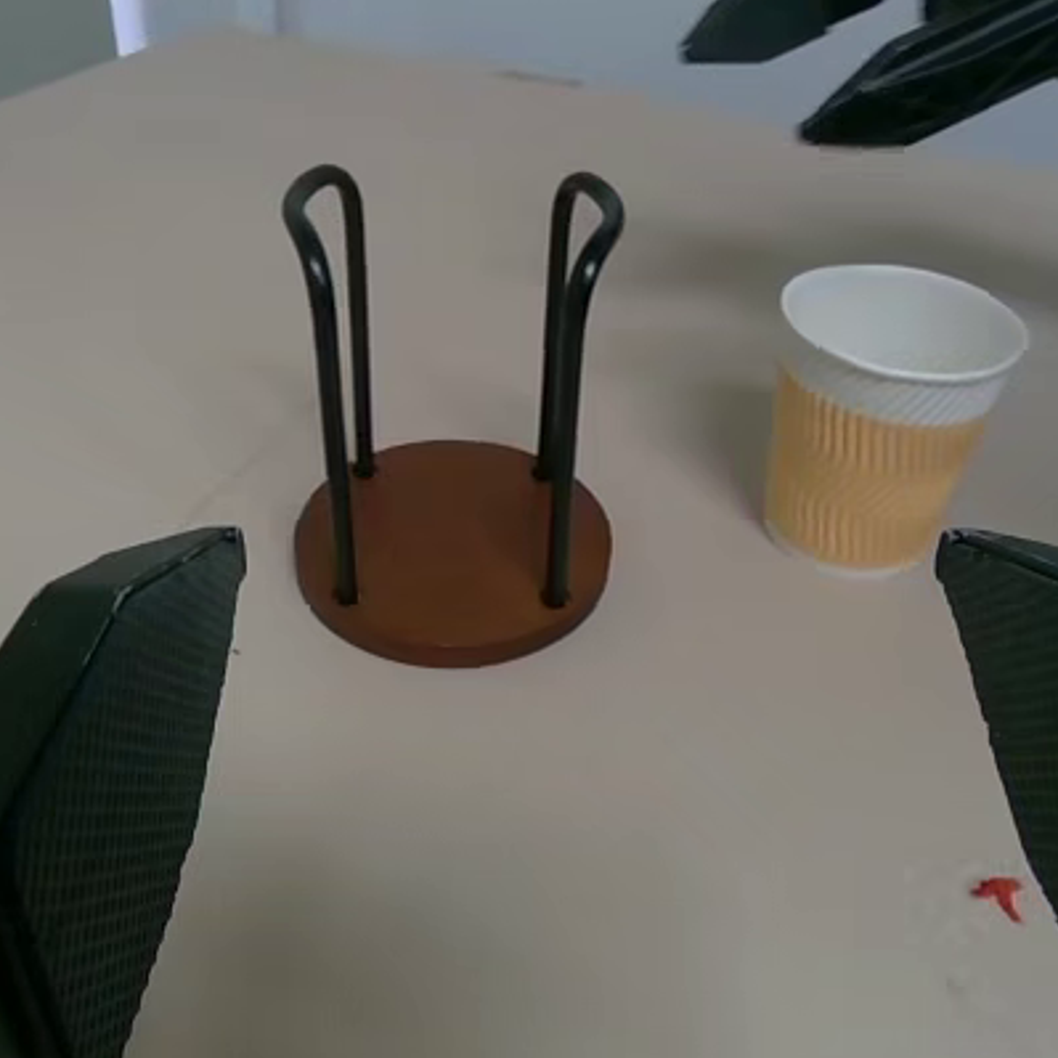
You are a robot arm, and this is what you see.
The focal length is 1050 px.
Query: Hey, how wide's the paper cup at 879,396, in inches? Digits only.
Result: 2.3
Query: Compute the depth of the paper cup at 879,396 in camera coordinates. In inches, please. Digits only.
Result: 11.6
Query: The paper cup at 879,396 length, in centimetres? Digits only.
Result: 10.0
